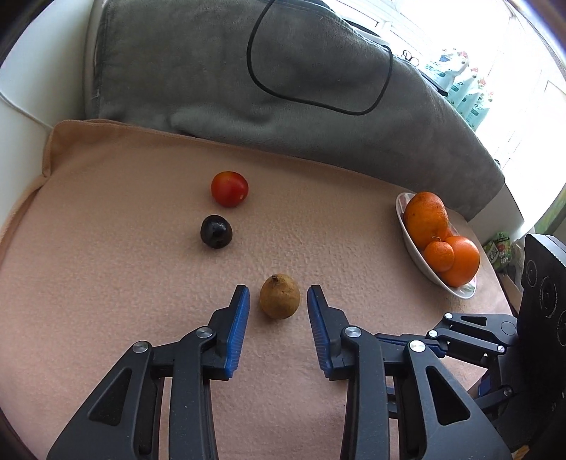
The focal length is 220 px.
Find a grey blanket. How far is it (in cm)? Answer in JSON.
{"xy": [169, 69], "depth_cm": 15.8}
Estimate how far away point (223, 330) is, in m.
0.080
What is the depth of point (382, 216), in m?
0.261
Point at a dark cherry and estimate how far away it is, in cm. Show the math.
Pixel: (215, 229)
Edge pixels: (216, 215), (216, 248)
Size in the image = 248 - 215 = 33 px
Physical size ≈ 2.4 cm
Depth = focal length · physical size / size in the image = 220 · 2.4 / 33 = 16.0 cm
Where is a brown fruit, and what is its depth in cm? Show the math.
Pixel: (279, 296)
Edge pixels: (279, 273), (279, 318)
Size in the image = 318 - 273 = 45 px
Physical size ≈ 2.9 cm
Depth = focal length · physical size / size in the image = 220 · 2.9 / 45 = 14.2 cm
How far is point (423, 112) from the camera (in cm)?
20.3
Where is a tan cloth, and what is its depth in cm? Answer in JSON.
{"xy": [107, 264], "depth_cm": 11.5}
